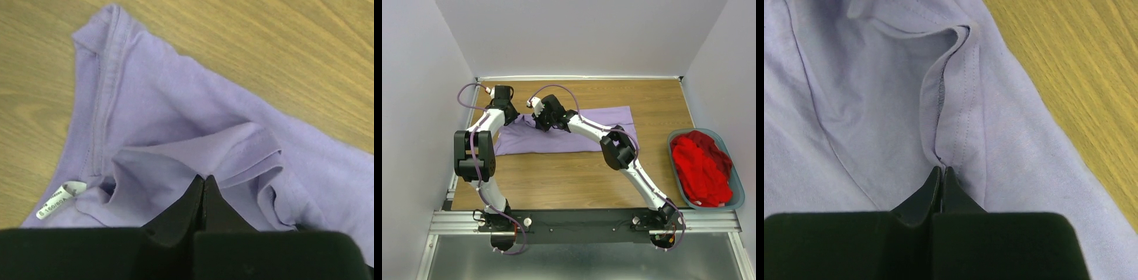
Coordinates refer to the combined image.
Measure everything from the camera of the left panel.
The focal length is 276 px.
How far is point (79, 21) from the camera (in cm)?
17.1
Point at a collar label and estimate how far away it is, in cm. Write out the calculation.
Position in the image: (59, 200)
Opposite edges: (36, 213), (82, 181)
Size in the image = sqrt((82 - 36)^2 + (213 - 181)^2) = 56 px
Actual size: about 3.8 cm
Depth = focal length * actual size / size in the image = 276 * 3.8 / 56 = 18.7 cm
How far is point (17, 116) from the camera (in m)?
0.17
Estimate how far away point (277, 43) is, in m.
0.20
